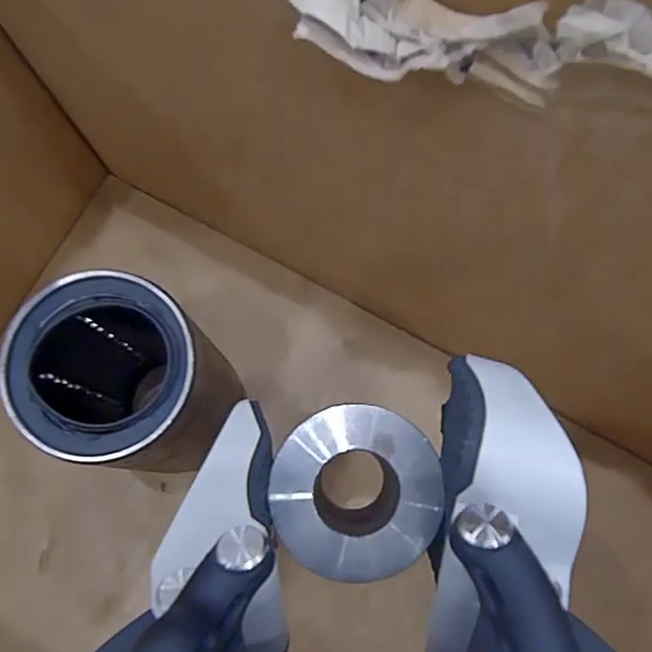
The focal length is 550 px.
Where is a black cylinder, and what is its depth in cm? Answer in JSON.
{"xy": [110, 376], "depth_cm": 17.3}
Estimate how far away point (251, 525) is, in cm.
9.2
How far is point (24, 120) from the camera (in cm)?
17.1
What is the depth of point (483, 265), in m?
0.137
